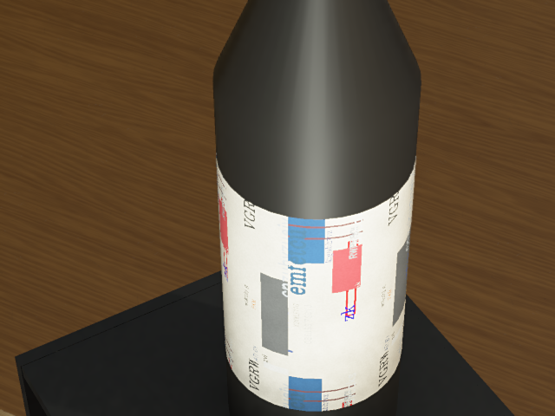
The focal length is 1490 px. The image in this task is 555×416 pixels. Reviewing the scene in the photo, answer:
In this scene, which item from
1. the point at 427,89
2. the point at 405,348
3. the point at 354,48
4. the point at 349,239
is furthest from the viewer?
the point at 427,89

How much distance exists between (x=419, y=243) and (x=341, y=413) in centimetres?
171.6

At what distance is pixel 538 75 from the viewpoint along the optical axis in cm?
262.5

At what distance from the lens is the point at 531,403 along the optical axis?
82.25 inches

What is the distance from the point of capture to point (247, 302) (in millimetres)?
585

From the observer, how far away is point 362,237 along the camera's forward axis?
21.68 inches

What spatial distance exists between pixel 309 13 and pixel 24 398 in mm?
290

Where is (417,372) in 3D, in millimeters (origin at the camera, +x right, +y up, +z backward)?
(64, -75, -681)

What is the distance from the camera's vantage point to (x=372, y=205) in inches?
21.33

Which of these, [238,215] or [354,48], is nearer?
[354,48]

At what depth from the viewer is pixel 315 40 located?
1.645 feet

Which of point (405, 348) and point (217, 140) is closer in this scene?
point (217, 140)

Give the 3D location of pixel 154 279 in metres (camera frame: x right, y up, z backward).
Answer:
(-0.187, -0.109, -2.270)

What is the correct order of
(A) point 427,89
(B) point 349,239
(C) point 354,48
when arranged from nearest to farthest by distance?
(C) point 354,48, (B) point 349,239, (A) point 427,89

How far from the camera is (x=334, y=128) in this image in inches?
20.17

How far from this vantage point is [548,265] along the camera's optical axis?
7.497 feet

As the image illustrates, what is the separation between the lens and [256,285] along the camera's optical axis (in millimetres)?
574

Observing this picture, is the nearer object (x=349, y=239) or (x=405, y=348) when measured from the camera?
(x=349, y=239)

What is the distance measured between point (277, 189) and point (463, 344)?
1672 millimetres

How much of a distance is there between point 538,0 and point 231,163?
7.658 ft

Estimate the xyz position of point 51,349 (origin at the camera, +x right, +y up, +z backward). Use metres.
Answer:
(-0.105, -0.066, -0.692)

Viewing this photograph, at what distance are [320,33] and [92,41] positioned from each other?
7.379 ft

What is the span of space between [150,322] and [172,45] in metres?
2.027
